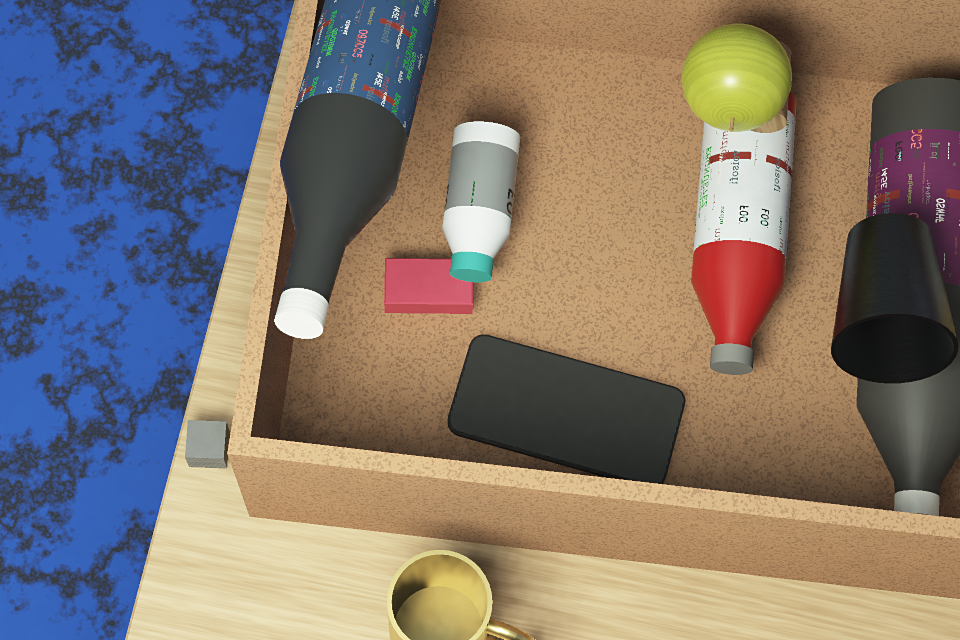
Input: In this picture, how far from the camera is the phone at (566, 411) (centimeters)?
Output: Approx. 142 cm.
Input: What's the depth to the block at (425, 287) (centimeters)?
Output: Approx. 143 cm.
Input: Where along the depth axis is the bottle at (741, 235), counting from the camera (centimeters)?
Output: Approx. 140 cm.
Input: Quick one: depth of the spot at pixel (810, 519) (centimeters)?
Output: Approx. 124 cm.
